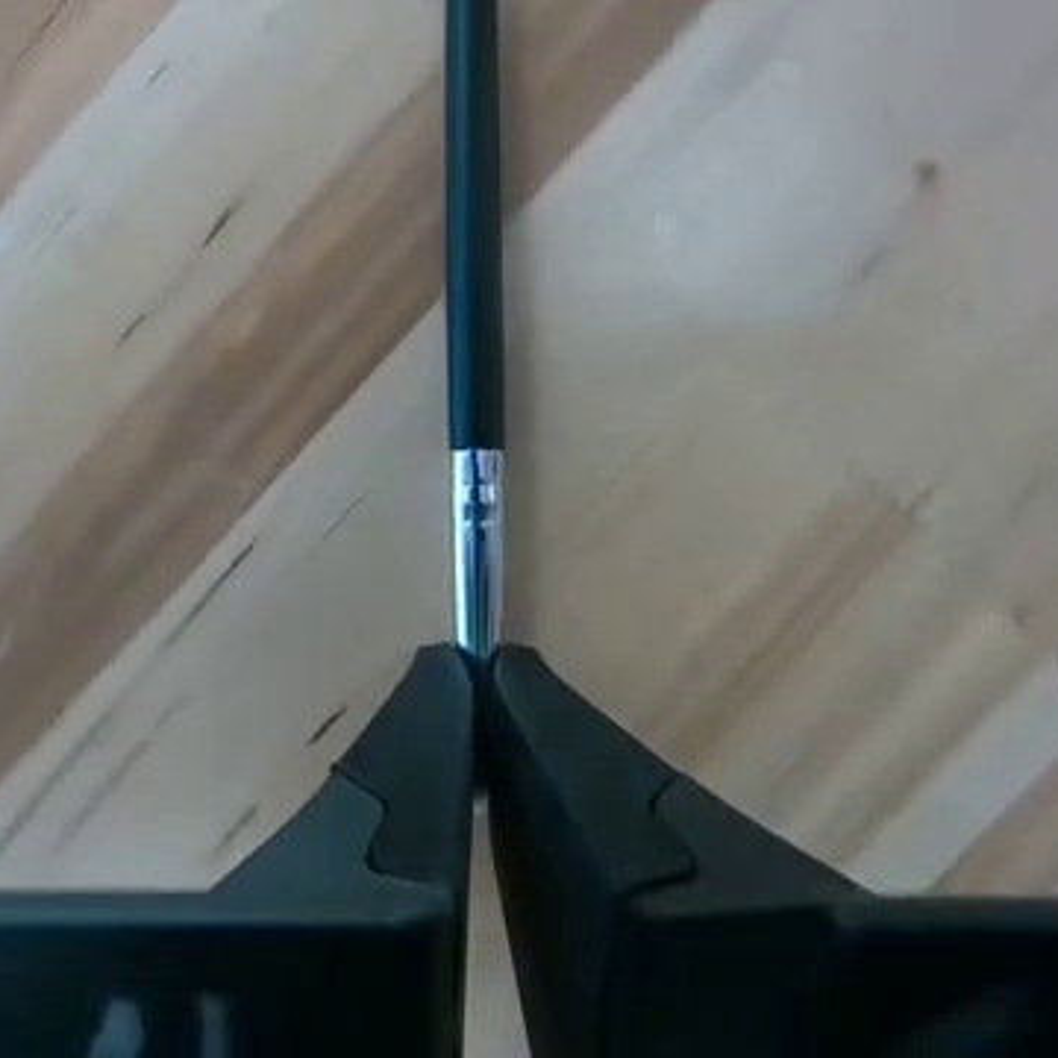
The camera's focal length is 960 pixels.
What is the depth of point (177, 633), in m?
0.091
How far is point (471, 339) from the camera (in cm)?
8.4
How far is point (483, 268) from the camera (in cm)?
8.3
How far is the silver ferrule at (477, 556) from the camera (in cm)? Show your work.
True size ≈ 1.9 cm
Opposite edges: (477, 451), (477, 656)
Apparent size = 656 - 451 = 205 px
Distance from the camera = focal length · true size / apparent size = 960 · 1.9 / 205 = 8.9 cm
